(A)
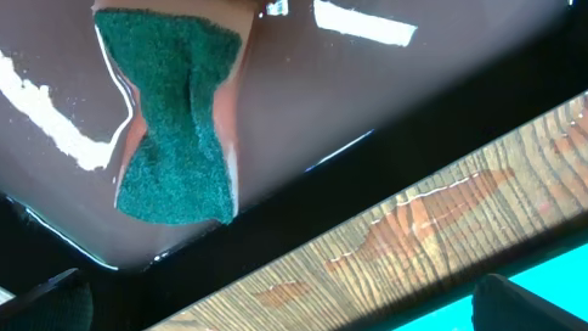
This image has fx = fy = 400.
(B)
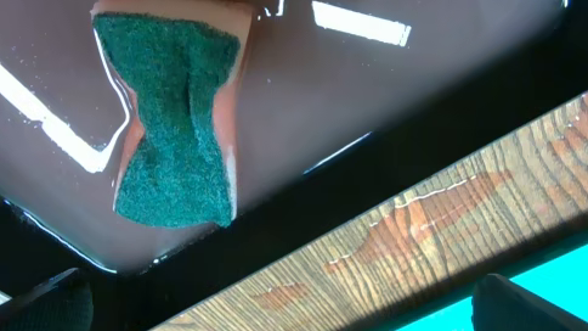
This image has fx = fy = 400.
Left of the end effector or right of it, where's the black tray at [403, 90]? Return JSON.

{"estimate": "right"}

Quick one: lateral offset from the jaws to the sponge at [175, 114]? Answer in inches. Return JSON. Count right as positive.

{"right_in": -1.4}

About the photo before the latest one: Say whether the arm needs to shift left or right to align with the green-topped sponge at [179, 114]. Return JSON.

{"estimate": "left"}

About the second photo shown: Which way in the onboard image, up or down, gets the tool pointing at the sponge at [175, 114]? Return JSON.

{"estimate": "up"}

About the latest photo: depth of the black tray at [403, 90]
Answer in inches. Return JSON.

{"estimate_in": 7.0}

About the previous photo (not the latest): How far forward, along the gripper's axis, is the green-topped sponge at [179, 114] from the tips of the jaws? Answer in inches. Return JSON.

{"estimate_in": 2.2}

